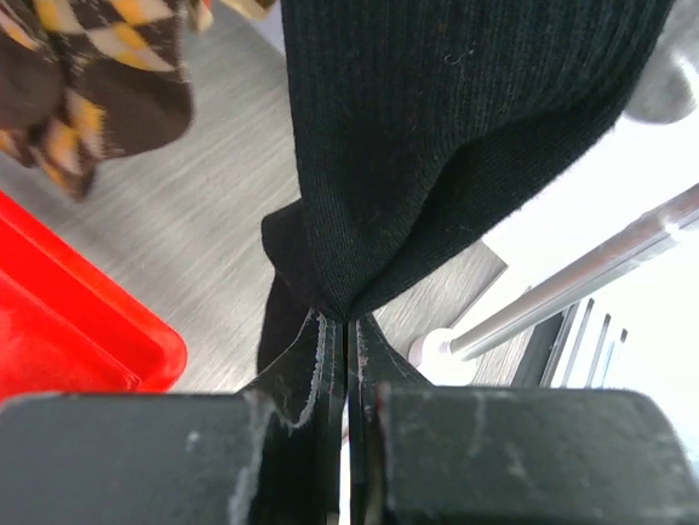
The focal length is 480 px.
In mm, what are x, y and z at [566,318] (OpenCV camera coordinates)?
(269, 69, 586)

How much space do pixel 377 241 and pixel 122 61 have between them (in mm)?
159

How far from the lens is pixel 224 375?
0.369m

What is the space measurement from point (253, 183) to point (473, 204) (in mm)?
381

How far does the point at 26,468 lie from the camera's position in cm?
3.1

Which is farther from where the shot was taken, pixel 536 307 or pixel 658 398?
pixel 658 398

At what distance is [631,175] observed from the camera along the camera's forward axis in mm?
478

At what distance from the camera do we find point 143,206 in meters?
0.400

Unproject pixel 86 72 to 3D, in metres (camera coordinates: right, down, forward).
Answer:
(-0.115, -0.083, 0.207)

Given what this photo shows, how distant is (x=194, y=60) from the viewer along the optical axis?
0.491 m

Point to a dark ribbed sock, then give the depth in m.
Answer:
(451, 110), 0.089 m

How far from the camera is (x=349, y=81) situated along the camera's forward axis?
3.68 inches

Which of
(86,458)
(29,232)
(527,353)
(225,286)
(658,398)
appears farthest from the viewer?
(658,398)

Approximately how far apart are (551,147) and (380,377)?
5.4 centimetres

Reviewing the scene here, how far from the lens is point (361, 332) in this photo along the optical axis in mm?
116

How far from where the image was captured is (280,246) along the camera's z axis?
0.465ft

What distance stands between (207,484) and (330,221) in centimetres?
8.6

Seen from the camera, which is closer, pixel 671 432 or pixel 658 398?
pixel 671 432
